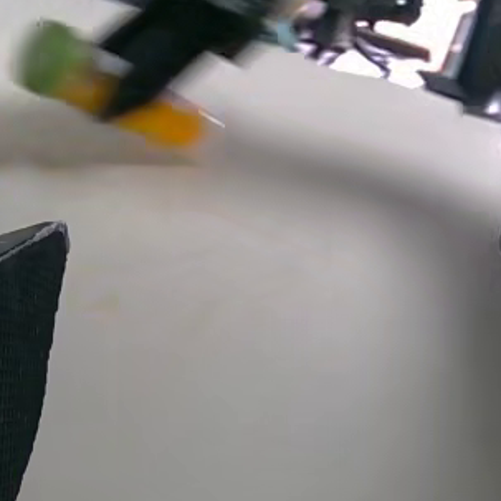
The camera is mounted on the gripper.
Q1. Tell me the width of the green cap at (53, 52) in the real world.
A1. roughly 0.026 metres

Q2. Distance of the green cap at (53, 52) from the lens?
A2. Estimated at 0.320 metres.

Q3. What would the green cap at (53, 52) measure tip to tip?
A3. 0.038 metres, roughly.

